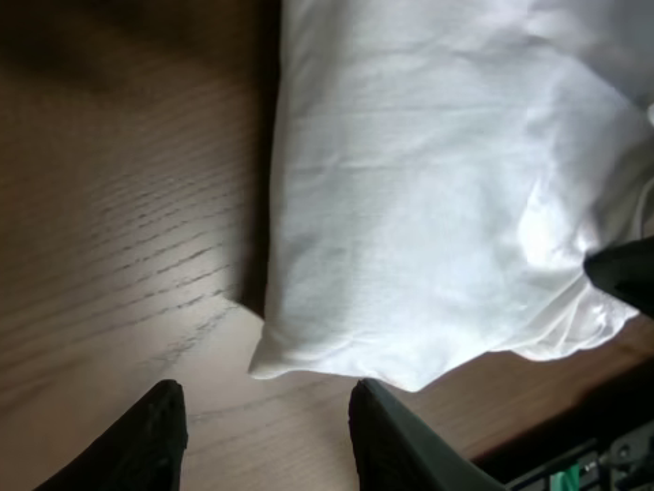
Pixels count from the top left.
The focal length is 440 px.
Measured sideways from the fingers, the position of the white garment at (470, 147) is 3.4 inches right.
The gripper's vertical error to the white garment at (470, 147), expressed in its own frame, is 1.1 inches up.
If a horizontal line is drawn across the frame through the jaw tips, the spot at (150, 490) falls below it.
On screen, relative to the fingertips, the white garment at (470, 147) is higher.
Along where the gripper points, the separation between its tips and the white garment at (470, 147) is 4.5 inches.
